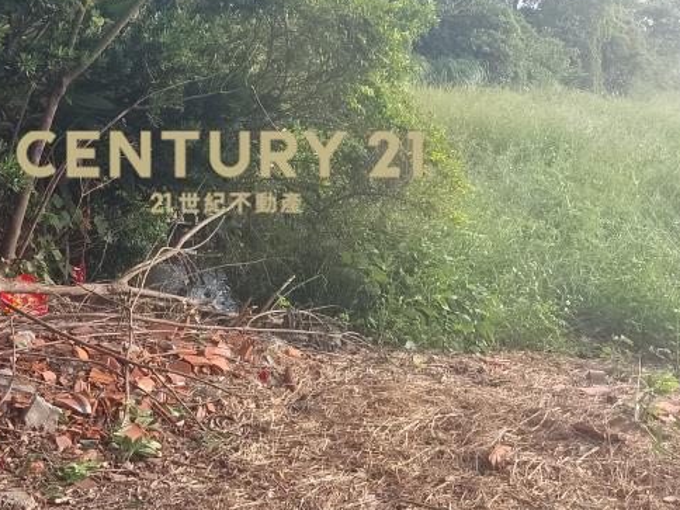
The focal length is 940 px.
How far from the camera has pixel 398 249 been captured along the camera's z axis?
20.1ft

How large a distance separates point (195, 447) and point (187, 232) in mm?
2213

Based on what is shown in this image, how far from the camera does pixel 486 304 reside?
5988 millimetres

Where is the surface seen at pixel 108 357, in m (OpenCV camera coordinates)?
(-1.00, 0.44, 4.05)

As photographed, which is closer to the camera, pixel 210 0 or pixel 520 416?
pixel 520 416

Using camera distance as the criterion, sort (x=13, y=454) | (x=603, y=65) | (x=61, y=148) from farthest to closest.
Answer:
1. (x=603, y=65)
2. (x=61, y=148)
3. (x=13, y=454)

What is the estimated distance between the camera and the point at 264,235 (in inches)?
240

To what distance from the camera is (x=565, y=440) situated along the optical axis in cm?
408

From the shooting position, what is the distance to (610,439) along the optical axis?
411 centimetres

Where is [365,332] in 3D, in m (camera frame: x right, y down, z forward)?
(0.14, 0.45, 5.75)

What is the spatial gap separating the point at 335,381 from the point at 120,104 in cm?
204

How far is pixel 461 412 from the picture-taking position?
4238mm

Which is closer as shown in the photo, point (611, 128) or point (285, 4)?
point (285, 4)

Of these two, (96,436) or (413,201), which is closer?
(96,436)

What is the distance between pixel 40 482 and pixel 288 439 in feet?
3.26

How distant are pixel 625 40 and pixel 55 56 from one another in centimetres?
2095

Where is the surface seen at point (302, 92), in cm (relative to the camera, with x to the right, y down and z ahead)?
(-23, -100, 573)

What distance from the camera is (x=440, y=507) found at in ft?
10.9

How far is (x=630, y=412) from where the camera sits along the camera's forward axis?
4.39m

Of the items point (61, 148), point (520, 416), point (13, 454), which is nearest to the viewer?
point (13, 454)

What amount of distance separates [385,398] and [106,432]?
1.30 meters

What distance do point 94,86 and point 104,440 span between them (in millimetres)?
2389

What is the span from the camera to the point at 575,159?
10012 mm
